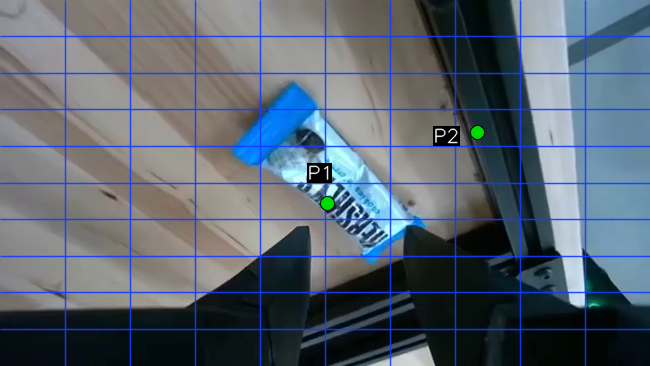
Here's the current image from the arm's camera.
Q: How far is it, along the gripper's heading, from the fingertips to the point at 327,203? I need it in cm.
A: Estimated 3.0 centimetres.
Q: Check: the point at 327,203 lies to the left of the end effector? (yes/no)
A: Yes
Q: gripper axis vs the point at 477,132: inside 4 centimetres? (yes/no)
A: No
